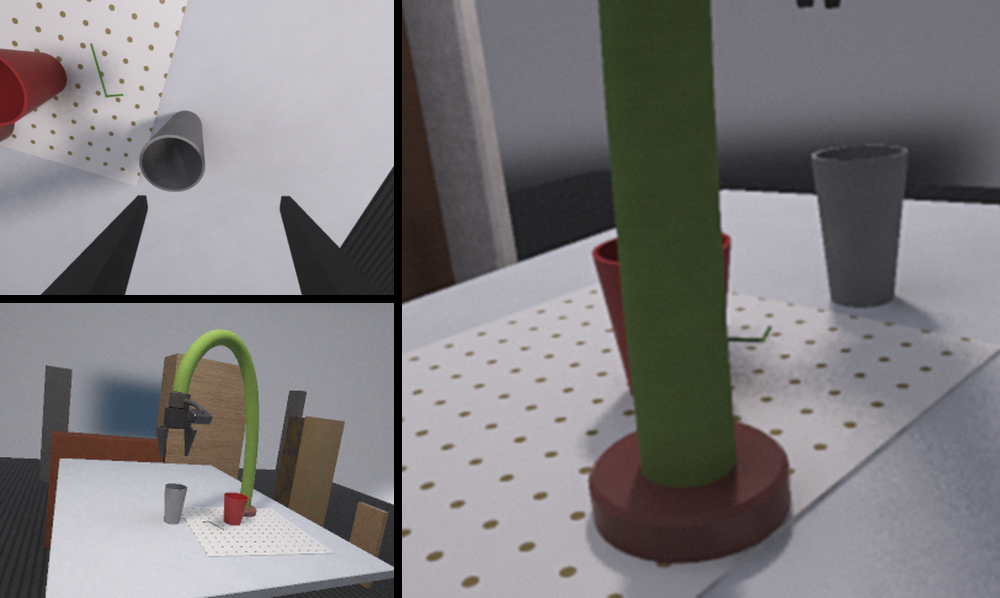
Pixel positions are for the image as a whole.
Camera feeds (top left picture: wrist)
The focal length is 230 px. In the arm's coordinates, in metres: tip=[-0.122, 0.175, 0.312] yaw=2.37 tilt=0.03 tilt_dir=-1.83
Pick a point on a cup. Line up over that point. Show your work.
Cup: pixel (175, 154)
Going straight down, the gripper lands at: (216, 101)
Gap right in the picture ≈ -0.055 m
Gap up in the picture ≈ -0.060 m
Picture right, in the arm's axes = (cos(yaw), sin(yaw)) = (cos(2.37), sin(2.37)) = (-0.717, 0.697)
Picture up, in the arm's axes = (-sin(yaw), cos(yaw)) = (-0.697, -0.717)
Move = gap right × picture right + gap up × picture up = -0.055 × (-0.717, 0.697) + (-0.060) × (-0.697, -0.717) = (0.081, 0.005) m
Target = tip + move = (-0.122, 0.175) + (0.081, 0.005) = (-0.041, 0.180) m
Length of the move = √(0.081² + 0.005²) = 0.081 m
Lined up to begin with (within 0.02 m)? 0.081 ≥ 0.02, so no
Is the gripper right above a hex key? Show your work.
Hex key: pixel (100, 77)
Going straight down, the gripper lands at: (216, 101)
Gap right in the picture ≈ -0.154 m
Gap up in the picture ≈ 0.034 m
Picture right, in the arm's axes = (cos(yaw), sin(yaw)) = (cos(2.37), sin(2.37)) = (-0.717, 0.697)
Picture up, in the arm's axes = (-sin(yaw), cos(yaw)) = (-0.697, -0.717)
Move = gap right × picture right + gap up × picture up = -0.154 × (-0.717, 0.697) + 0.034 × (-0.697, -0.717) = (0.087, -0.132) m
Target = tip + move = (-0.122, 0.175) + (0.087, -0.132) = (-0.035, 0.043) m
Length of the move = √(0.087² + (-0.132)²) = 0.158 m
Lined up (within 0.02 m)? 0.158 ≥ 0.02, so no
